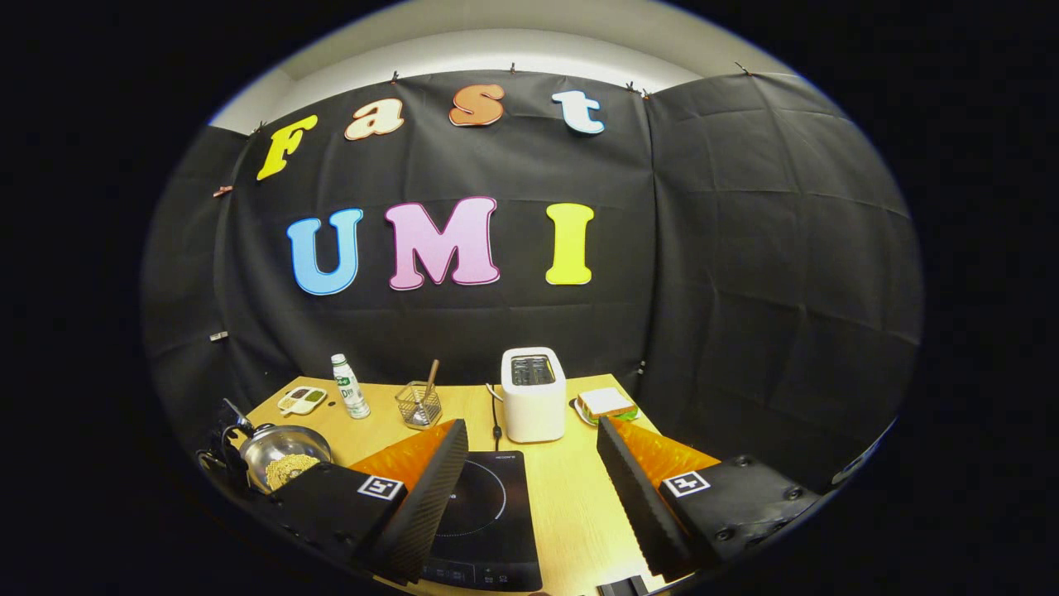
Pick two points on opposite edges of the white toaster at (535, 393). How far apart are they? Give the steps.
True size ≈ 11.7 cm
Edges: (503, 396), (566, 392)
Size in pixels = √((566 - 503)² + (396 - 392)²) = 63 px
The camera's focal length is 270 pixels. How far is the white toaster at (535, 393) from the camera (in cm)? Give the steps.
Depth = focal length · true size / size in pixels = 270 · 11.7 / 63 = 50.1 cm
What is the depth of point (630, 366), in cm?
102.3
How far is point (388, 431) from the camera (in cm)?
52.7
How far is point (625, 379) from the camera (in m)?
1.032
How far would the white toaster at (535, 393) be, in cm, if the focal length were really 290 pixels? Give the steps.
Depth = focal length · true size / size in pixels = 290 · 11.7 / 63 = 53.9 cm
